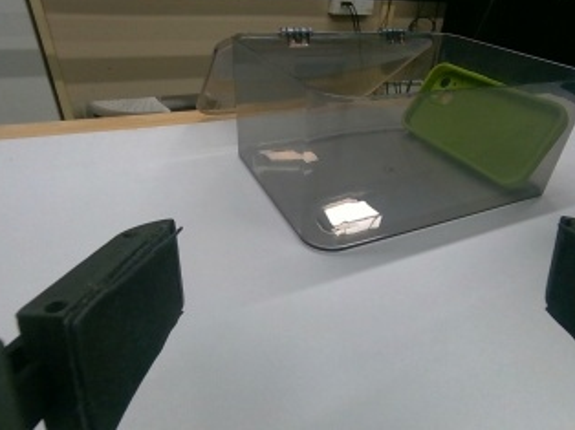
How about the green phone case, does it exceed 12 centimeters across? -> No
Estimate how far from the lens the green phone case is. No need to be exact. Tell me briefly. -> Maybe 25 centimeters.
Tell me how far into the scene the box sits, measured from the camera. No need to be exact. Tell me briefly. -> 22 centimeters or so.
